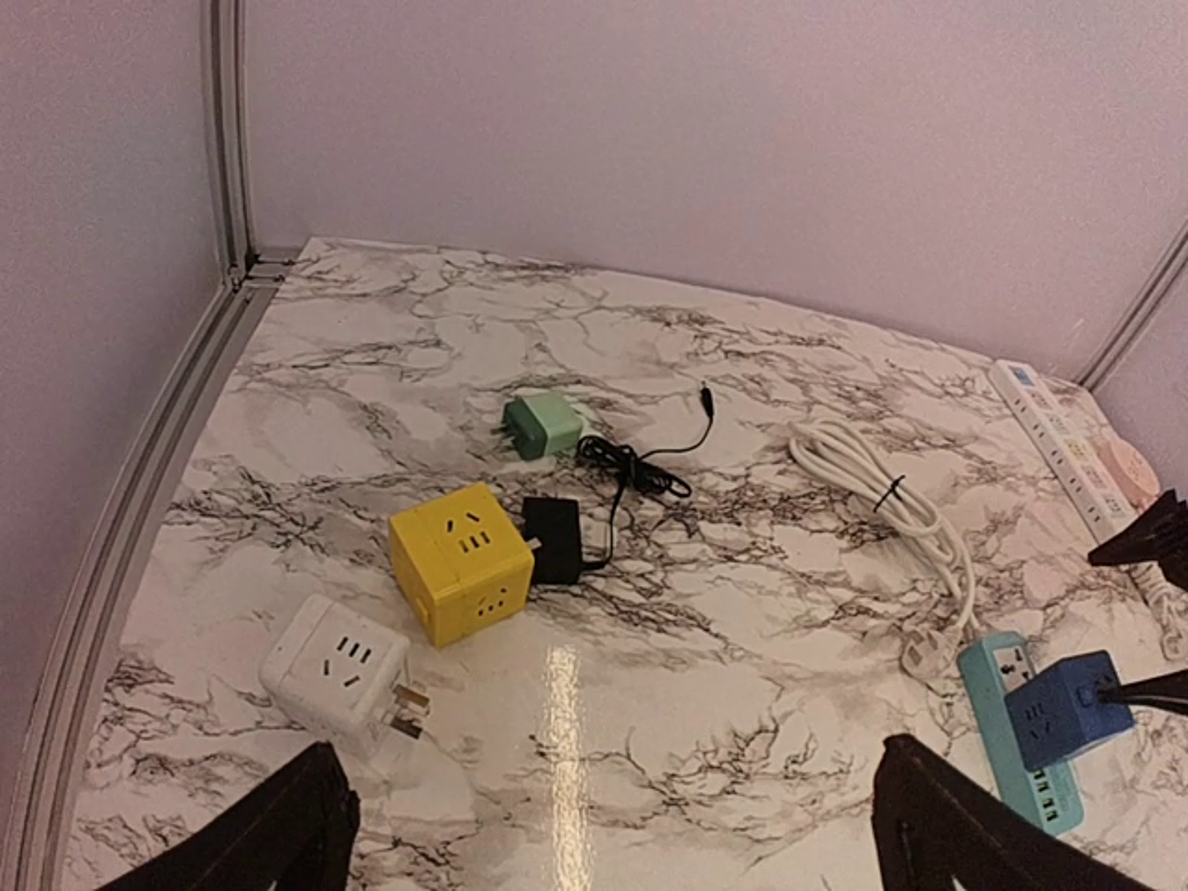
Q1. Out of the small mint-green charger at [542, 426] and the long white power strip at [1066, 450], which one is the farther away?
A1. the long white power strip

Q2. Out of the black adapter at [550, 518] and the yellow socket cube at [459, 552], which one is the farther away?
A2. the black adapter

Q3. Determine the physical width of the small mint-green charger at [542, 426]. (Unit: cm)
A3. 4.9 cm

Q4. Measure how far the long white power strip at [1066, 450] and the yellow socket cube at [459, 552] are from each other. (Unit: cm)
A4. 67.1 cm

